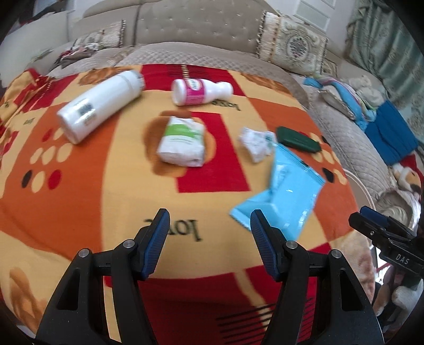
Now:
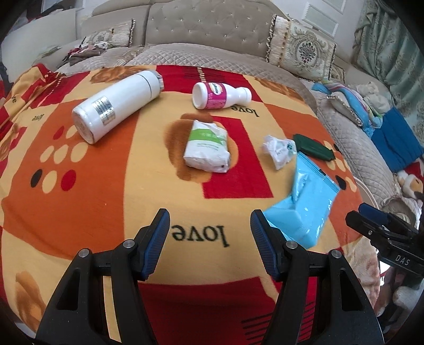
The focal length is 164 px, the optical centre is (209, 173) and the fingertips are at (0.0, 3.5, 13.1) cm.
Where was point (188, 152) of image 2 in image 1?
[162, 148]
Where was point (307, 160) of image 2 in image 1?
[287, 152]
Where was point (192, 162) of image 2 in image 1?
[166, 157]
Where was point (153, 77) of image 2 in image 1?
[133, 76]
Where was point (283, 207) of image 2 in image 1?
[259, 200]
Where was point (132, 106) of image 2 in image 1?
[113, 106]
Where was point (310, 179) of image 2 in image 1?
[290, 170]
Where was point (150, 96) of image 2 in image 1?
[131, 96]
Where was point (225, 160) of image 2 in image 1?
[198, 153]
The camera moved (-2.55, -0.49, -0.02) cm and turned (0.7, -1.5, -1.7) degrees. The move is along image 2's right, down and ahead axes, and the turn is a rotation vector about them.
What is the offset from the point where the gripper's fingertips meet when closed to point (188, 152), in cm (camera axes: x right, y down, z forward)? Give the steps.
Match in image 1: (162, 148)
Lens distortion: small
With the camera's turn undone = (162, 148) rotated by (-0.7, 1.5, 1.7) degrees = (167, 149)
Shift in x = 167 - 188 = -21 px
Pixels from centre = 167 - 209 = -42 px
Depth = (focal length * move right - pixels from centre * move ahead) / shift = (164 * (-2.55) - (-42) * (-0.02)) / (-21) = (-418.2 - 0.84) / (-21) = -419.04 / (-21) = 20.0 cm
Right of the camera = (x - centre x) * depth / focal length = (188 - 209) * 20.0 / 164 = -2.6 cm
Down from the camera = (y - centre y) * depth / focal length = (152 - 173) * 20.0 / 164 = -2.6 cm
Offset = (right, down, depth) - fingertips = (-2.6, -2.6, 20.0) - (0.0, 3.5, 13.1) = (-2.6, -6.1, 6.9) cm
Between the fingers? no
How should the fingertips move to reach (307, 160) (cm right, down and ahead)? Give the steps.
Match in image 1: (287, 152)
Lens distortion: too large to triangulate
Estimated depth ~ 20.1 cm
Right of the camera ~ 13.7 cm
Down from the camera ~ -1.8 cm
Offset = (right, down, depth) - fingertips = (13.7, -1.8, 20.1) - (0.0, 3.5, 13.1) = (13.7, -5.3, 7.0) cm
Between the fingers? no
